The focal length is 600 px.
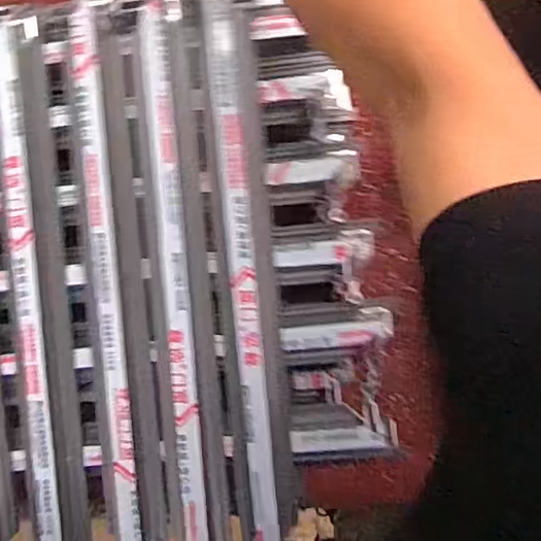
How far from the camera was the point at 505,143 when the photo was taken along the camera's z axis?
26.9 centimetres

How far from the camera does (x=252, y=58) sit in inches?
20.09

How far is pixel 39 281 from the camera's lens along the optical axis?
52.6 cm

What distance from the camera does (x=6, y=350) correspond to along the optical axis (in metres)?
0.554

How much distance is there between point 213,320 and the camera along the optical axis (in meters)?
0.532

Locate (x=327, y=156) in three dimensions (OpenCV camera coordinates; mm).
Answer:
(49, -100, 528)

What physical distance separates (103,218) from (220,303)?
0.124 metres

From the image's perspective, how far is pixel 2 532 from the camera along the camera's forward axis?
1.764 feet

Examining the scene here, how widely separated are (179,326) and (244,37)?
250mm

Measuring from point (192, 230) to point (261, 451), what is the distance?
0.197m

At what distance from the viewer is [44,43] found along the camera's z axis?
53.1 centimetres

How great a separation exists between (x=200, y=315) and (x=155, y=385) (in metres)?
0.076

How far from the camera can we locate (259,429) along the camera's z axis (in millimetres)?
505

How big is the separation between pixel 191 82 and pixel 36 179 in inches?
6.30

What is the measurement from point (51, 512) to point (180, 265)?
244 millimetres

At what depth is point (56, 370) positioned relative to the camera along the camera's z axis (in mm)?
532

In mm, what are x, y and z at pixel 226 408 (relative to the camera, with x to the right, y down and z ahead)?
(-39, 122, 531)

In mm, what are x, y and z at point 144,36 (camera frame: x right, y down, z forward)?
(-106, -197, 501)
